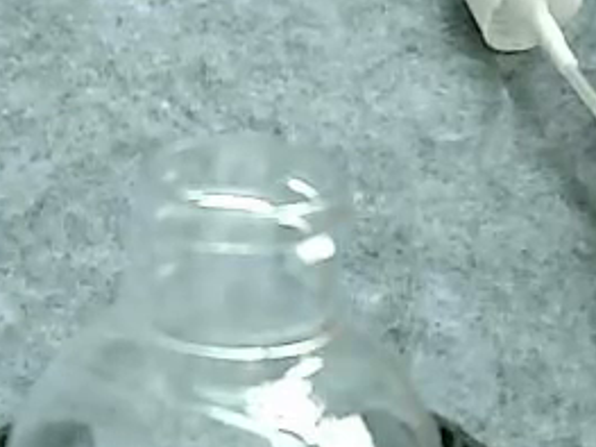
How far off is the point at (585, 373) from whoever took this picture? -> Depth: 19.8cm.
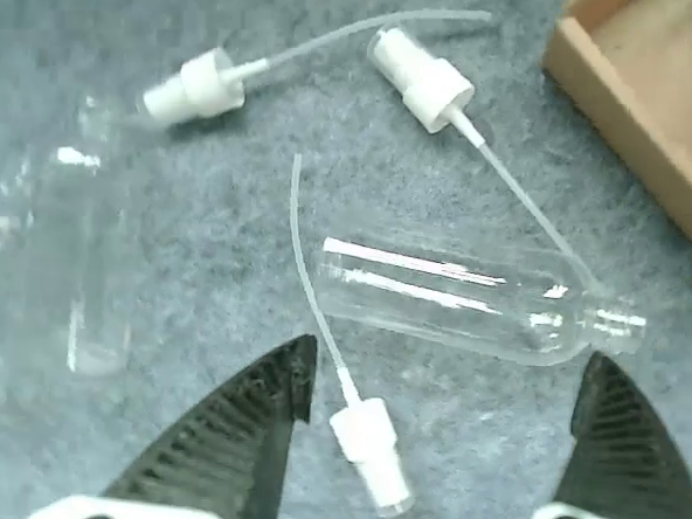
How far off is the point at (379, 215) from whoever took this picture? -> Depth: 22.0cm.
